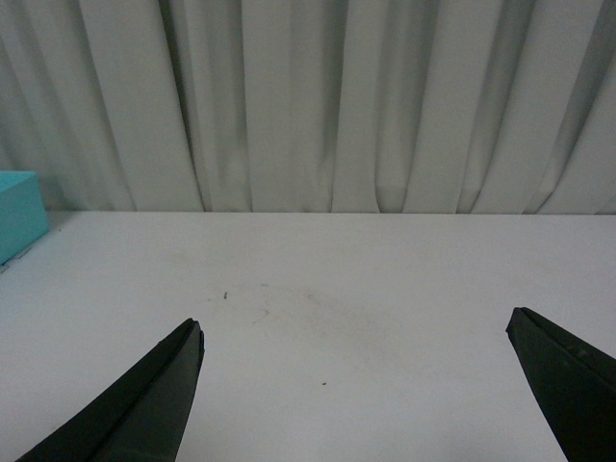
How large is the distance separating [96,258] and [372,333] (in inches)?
16.83

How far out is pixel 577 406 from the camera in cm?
7.8

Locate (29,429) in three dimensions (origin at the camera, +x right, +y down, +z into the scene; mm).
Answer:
(-258, 180, 352)

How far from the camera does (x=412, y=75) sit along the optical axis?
1.817 feet

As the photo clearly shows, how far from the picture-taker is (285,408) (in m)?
0.369

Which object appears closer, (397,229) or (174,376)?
(174,376)

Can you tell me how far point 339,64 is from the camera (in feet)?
1.795

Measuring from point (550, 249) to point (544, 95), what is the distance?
234 mm

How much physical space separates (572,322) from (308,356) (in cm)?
31.8

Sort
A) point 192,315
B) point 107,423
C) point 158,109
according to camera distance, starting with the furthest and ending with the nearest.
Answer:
point 158,109, point 192,315, point 107,423

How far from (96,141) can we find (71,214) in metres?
0.192

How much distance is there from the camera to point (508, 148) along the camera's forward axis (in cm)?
59.6

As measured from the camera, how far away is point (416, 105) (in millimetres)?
575

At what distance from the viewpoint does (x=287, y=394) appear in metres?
0.383

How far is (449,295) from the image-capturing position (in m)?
0.518

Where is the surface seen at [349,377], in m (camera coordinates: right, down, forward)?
(0.043, 0.149, 0.400)

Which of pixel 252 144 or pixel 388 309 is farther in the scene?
pixel 252 144

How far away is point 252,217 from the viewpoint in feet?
2.293

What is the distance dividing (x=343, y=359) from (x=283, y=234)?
281 mm

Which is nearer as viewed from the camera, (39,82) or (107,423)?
(107,423)

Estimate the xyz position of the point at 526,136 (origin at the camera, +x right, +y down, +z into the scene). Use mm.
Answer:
(327, -149, 571)

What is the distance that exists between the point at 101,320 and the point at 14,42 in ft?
1.309

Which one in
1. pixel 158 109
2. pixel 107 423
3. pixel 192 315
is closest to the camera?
pixel 107 423
